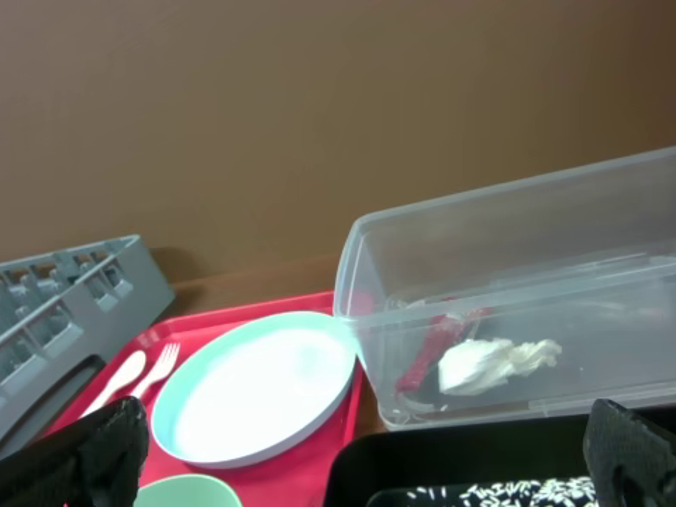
The range from the camera to point (437, 349) is 11.7 in.
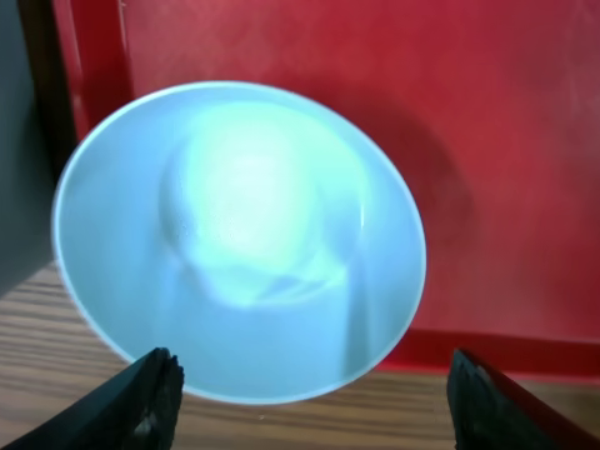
The range from the camera to point (306, 56) is 5.8 in.
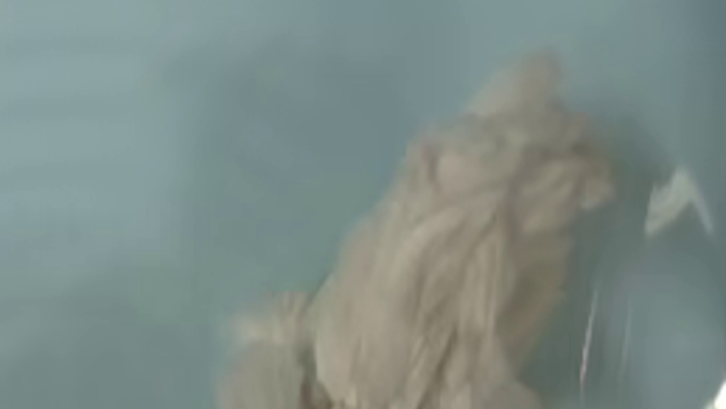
The range from the camera to point (29, 222) is 4.0 in.
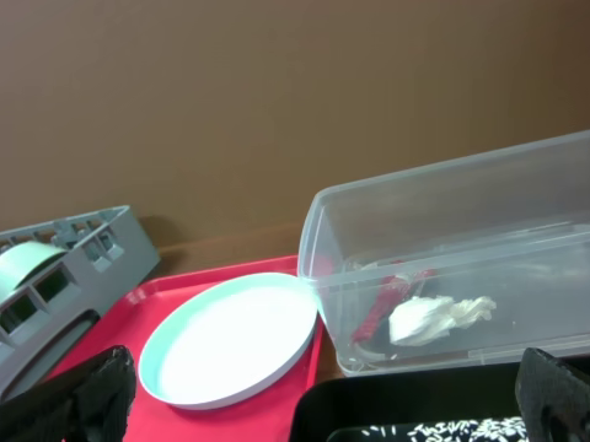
The range from the camera to point (556, 31) is 18.5 in.
